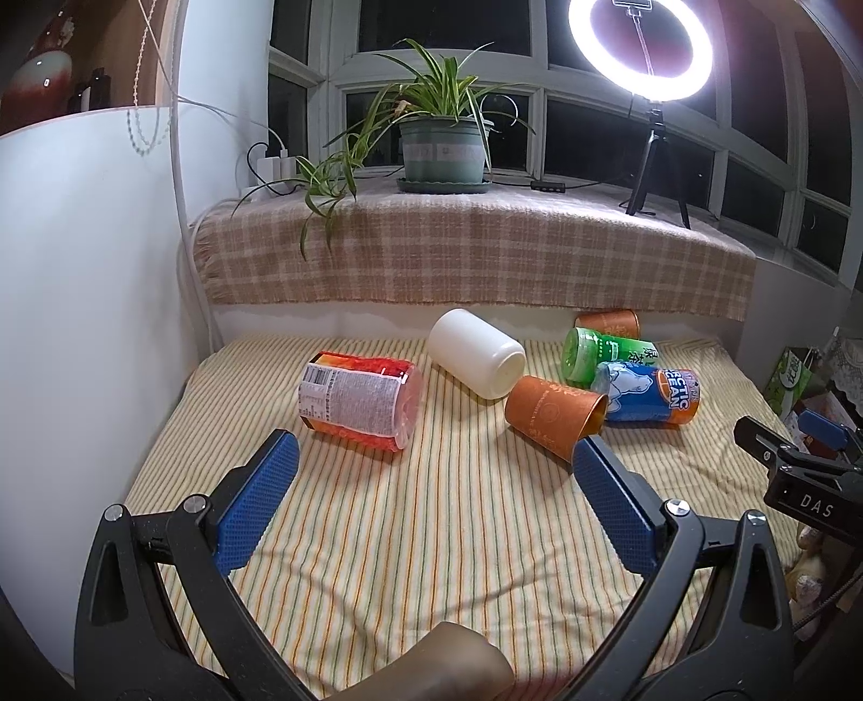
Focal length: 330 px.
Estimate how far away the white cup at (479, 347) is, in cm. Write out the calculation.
Actual span ≈ 6.8 cm
Endpoints: (457, 378), (495, 328)
Apparent span = sqrt((495 - 457)^2 + (378 - 328)^2) = 63 px
Depth = focal length * actual span / apparent span = 330 * 6.8 / 63 = 35.6 cm
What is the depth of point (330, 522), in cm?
23.0
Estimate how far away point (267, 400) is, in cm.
35.1
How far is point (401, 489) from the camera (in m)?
0.27
